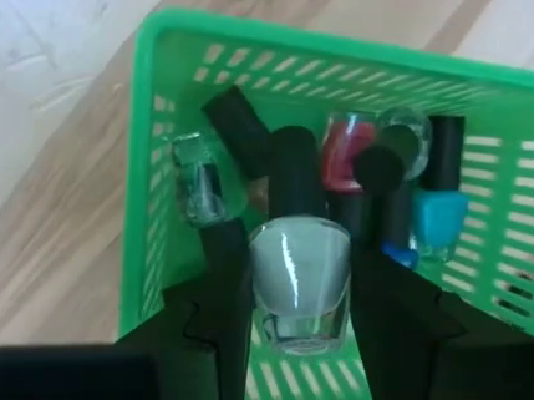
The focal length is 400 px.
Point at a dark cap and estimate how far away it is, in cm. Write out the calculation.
Pixel: (296, 195)
Endpoints: (270, 172), (319, 172)
Apparent size = 319 - 270 = 49 px
Real size ≈ 1.4 cm
Distance from the camera = focal length * real size / apparent size = 400 * 1.4 / 49 = 11.4 cm
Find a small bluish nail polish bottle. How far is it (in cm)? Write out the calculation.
Pixel: (441, 202)
Endpoints: (441, 116), (441, 259)
Apparent size = 259 - 116 = 143 px
Real size ≈ 6.3 cm
Distance from the camera = focal length * real size / apparent size = 400 * 6.3 / 143 = 17.6 cm
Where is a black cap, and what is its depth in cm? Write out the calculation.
Pixel: (244, 133)
Endpoints: (225, 146), (261, 122)
Apparent size = sqrt((261 - 225)^2 + (146 - 122)^2) = 43 px
Real size ≈ 1.6 cm
Distance from the camera = focal length * real size / apparent size = 400 * 1.6 / 43 = 14.9 cm
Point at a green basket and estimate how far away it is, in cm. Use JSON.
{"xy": [305, 74], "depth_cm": 12.6}
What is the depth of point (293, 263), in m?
0.092
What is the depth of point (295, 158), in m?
0.113
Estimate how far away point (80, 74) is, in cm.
14.2
